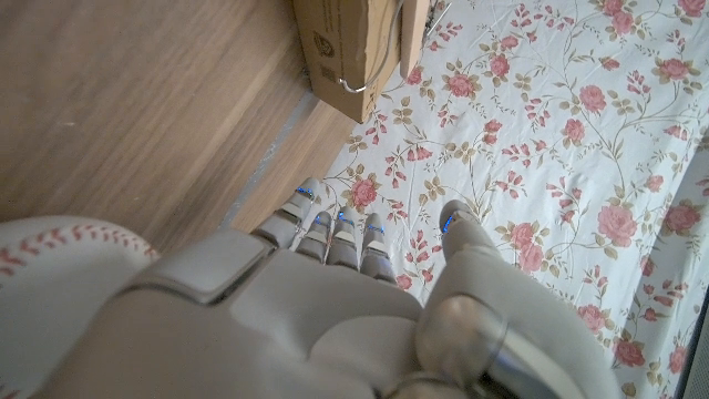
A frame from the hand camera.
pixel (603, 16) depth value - 63.8 centimetres
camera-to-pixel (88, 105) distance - 10.2 centimetres
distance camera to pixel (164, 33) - 11.5 centimetres
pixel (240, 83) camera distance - 18.0 centimetres
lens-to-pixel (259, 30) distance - 17.0 centimetres
